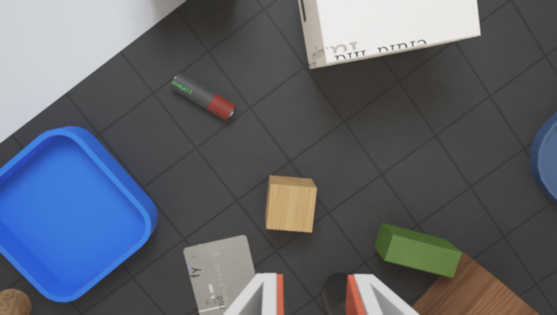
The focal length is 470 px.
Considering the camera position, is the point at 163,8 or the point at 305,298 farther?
the point at 305,298

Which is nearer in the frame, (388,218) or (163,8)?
(163,8)

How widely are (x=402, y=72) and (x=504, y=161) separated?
0.116 meters

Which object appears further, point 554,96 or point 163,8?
point 554,96

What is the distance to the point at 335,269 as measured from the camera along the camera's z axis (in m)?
0.399

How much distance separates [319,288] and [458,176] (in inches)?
5.95

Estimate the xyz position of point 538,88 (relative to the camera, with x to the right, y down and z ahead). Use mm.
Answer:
(215, -57, 384)

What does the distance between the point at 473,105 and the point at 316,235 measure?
0.168 meters

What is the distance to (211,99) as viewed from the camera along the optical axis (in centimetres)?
35.8

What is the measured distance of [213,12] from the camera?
362mm

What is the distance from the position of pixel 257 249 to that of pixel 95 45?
0.683 ft

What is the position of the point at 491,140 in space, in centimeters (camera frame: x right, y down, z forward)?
(17.8, -1.5, 38.9)

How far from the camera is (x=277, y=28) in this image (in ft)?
1.202

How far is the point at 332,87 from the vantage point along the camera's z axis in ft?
1.232

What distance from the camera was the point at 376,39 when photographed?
282mm

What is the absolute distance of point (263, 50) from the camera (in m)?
0.368

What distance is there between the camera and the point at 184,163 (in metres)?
0.379

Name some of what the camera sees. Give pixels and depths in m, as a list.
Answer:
- card (219, 272): 0.393 m
- cylinder (335, 293): 0.366 m
- block (290, 203): 0.352 m
- tray (69, 213): 0.377 m
- battery (203, 96): 0.357 m
- box (381, 27): 0.281 m
